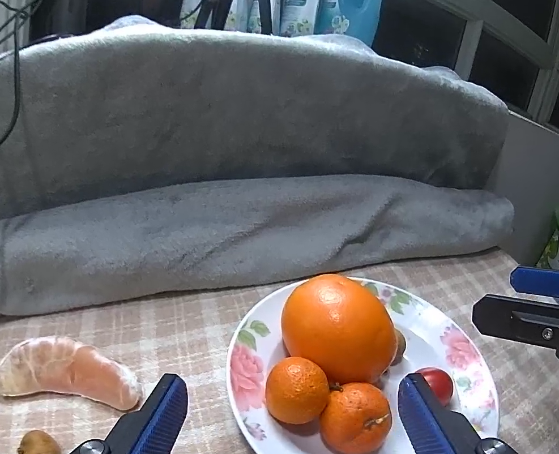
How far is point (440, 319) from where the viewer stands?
0.242 metres

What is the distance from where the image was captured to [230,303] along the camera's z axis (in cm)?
27.5

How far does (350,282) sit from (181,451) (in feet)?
0.474

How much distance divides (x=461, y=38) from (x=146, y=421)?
1.595m

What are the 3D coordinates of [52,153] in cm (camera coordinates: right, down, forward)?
(-17.7, -6.5, 23.0)

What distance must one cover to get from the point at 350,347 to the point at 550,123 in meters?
2.059

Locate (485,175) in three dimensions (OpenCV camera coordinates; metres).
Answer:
(0.283, -0.083, 0.422)

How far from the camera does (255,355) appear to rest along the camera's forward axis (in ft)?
0.665

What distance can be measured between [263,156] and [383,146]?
129 millimetres

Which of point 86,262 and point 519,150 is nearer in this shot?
point 86,262

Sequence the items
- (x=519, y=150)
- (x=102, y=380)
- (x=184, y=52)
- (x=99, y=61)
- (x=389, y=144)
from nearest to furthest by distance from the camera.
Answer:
(x=102, y=380) < (x=99, y=61) < (x=184, y=52) < (x=389, y=144) < (x=519, y=150)

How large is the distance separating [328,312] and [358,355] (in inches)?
1.17

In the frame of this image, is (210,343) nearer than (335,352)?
No

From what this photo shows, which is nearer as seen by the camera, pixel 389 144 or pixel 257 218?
pixel 257 218

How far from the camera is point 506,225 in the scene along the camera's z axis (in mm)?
395

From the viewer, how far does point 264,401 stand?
17.9cm

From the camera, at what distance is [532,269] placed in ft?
0.633

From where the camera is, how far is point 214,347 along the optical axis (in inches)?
9.21

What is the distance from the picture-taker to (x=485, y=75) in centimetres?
127.8

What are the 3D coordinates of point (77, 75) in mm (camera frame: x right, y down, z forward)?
(-147, -119, 209)

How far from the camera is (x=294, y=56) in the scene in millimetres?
266

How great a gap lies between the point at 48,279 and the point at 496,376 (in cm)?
37.4

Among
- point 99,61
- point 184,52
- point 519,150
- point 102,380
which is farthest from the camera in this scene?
point 519,150
